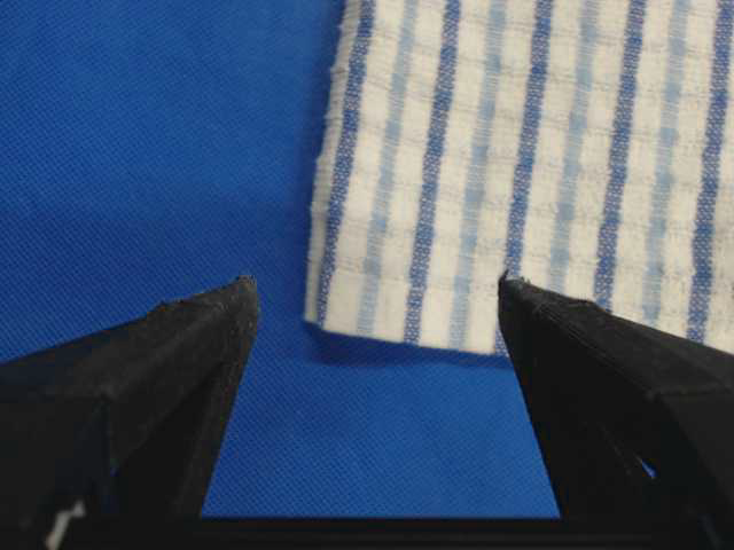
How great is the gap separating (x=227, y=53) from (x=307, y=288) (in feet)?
0.232

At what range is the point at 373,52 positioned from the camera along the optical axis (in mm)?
200

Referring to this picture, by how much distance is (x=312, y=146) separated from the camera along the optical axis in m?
0.207

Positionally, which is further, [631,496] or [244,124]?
[244,124]

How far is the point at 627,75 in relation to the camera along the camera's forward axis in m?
0.212

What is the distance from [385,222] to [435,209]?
15 mm

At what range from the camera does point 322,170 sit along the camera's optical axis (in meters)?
0.200

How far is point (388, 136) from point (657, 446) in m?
0.130

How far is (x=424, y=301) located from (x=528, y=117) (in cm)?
6.1

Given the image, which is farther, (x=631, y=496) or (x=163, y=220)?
(x=163, y=220)

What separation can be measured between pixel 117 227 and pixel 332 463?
8.9 cm

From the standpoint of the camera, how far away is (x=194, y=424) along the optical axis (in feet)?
0.421

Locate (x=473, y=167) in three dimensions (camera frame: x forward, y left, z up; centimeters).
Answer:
(20.5, -3.3, 2.9)

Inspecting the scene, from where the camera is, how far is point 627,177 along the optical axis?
0.208 metres

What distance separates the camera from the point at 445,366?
206 mm

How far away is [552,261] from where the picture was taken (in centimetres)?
20.7

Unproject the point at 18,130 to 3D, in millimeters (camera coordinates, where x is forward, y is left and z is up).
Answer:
(204, 94, 40)

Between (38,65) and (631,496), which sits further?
(38,65)

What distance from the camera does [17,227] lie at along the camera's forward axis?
0.203m

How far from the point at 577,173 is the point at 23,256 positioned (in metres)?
0.158

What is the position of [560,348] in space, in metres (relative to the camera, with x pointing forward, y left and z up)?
(0.124, -0.035, -0.013)
